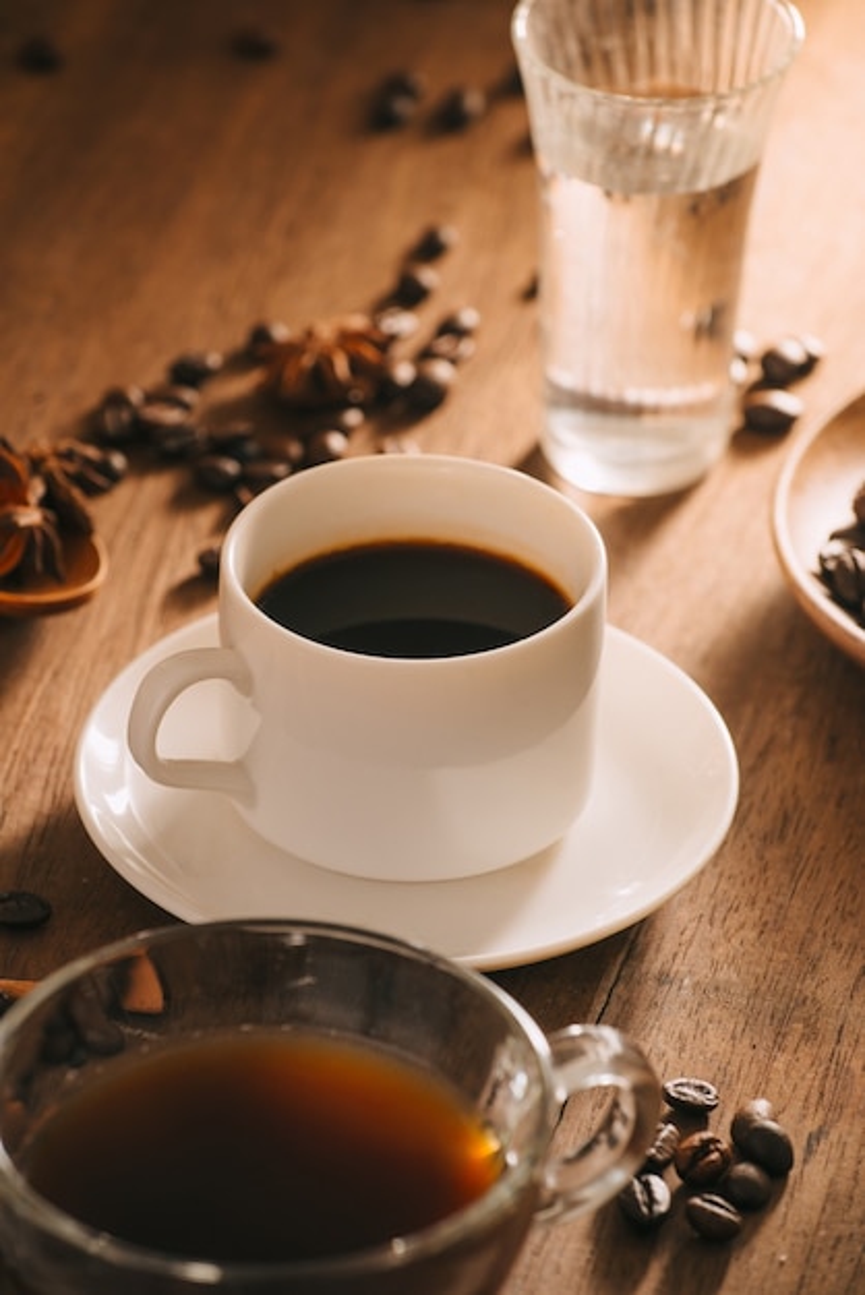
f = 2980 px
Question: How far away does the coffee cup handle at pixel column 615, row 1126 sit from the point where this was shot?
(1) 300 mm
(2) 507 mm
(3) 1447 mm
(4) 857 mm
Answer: (2)

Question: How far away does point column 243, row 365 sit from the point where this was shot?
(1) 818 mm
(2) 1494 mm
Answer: (1)

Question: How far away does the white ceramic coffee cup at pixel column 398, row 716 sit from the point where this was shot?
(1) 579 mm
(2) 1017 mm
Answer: (1)

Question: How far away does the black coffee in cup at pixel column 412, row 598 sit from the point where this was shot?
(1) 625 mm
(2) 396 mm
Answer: (1)

